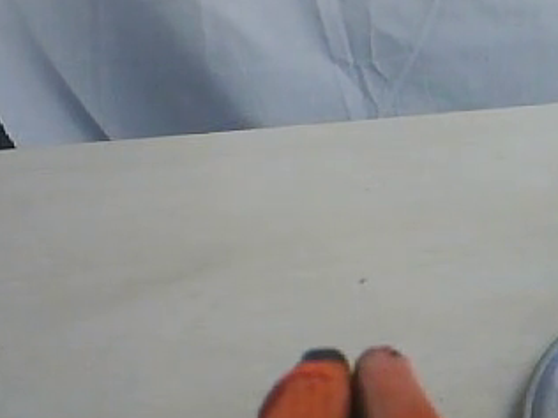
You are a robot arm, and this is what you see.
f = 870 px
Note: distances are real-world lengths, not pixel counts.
> Measure the straight-line distance from pixel (x=465, y=256) to pixel (x=80, y=371). Use a full sentence.
The direct distance between pixel (x=465, y=256) and pixel (x=80, y=371) works out to 0.215 metres.
> Say the depth of pixel (x=278, y=348). Tell me briefly.
The range from the camera to pixel (x=278, y=348) is 0.432 metres.
> Would you say pixel (x=465, y=256) lies more than 0.2 metres from where the camera is?
yes
> Find out if pixel (x=343, y=119) is farther than 0.5 metres from the camera
yes
> Which of the two, pixel (x=80, y=371) or pixel (x=338, y=101), is further from the camera? Use a full sentence.
Of pixel (x=80, y=371) and pixel (x=338, y=101), the more remote from the camera is pixel (x=338, y=101).
> Can you tell how far pixel (x=384, y=55) is from the camera? Tell me briefly.
Along the camera's viewing axis, pixel (x=384, y=55) is 0.766 metres out.
> Give the depth of pixel (x=15, y=157) relative to the camera. Tell me briefly.
Pixel (x=15, y=157) has a depth from the camera of 0.657 metres.
